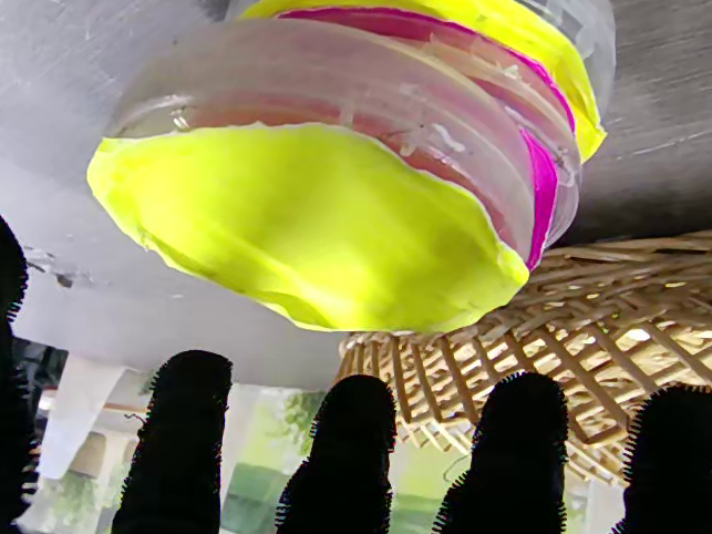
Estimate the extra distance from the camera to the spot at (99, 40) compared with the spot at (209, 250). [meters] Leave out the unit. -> 0.021
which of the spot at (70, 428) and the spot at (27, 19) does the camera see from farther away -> spot at (70, 428)
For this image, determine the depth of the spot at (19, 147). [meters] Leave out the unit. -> 0.242
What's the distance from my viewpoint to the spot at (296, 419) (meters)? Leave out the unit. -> 0.851
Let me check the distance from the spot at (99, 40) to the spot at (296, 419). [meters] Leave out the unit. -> 0.744
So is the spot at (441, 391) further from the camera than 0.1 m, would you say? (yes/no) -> yes
